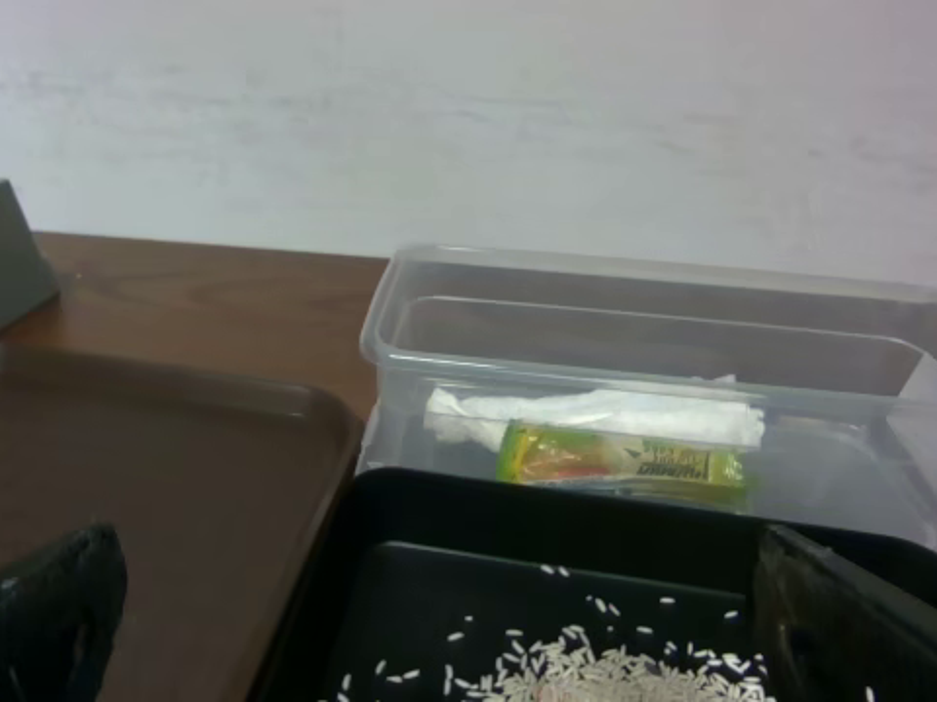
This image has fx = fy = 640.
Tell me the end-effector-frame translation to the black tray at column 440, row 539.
right: 0.5 centimeters, then down: 14.4 centimeters, then forward: 17.2 centimeters
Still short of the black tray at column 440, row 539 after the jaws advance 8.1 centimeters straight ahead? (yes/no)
yes
